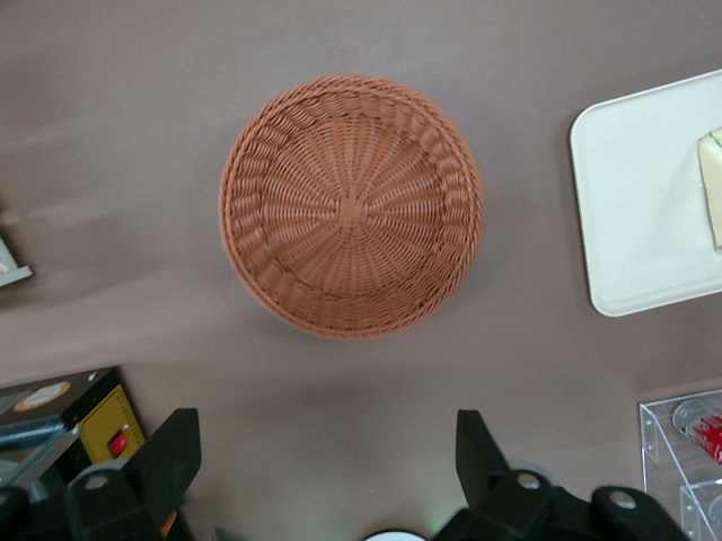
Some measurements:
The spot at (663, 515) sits 0.09 m from the camera.
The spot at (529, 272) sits 0.56 m from the camera.
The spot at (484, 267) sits 0.56 m from the camera.
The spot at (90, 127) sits 0.51 m from the camera.
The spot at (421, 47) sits 0.48 m from the camera.
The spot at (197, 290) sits 0.57 m from the camera.
